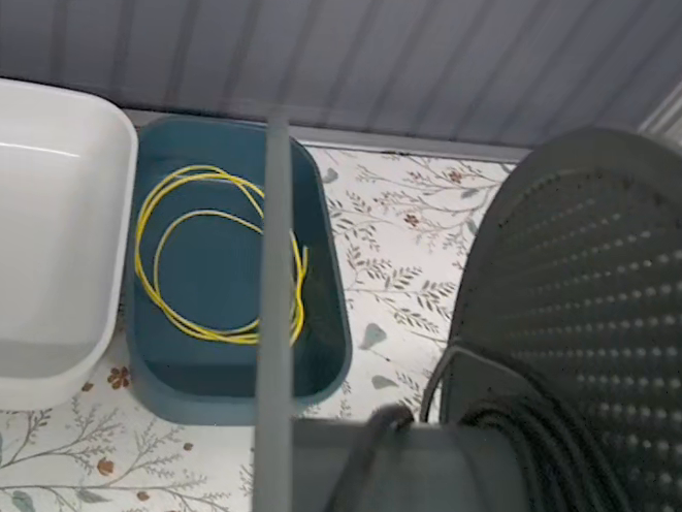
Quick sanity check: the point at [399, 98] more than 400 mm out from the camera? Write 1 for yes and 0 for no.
1
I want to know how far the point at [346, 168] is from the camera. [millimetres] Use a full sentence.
As far as I can tell, the point at [346, 168] is 716 mm from the camera.
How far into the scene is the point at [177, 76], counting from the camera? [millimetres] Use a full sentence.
The image puts the point at [177, 76] at a depth of 661 mm.
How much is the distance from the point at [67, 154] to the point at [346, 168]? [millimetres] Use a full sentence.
Going straight from the point at [67, 154] to the point at [346, 168] covers 279 mm.
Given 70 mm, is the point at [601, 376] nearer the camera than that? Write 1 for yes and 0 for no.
0
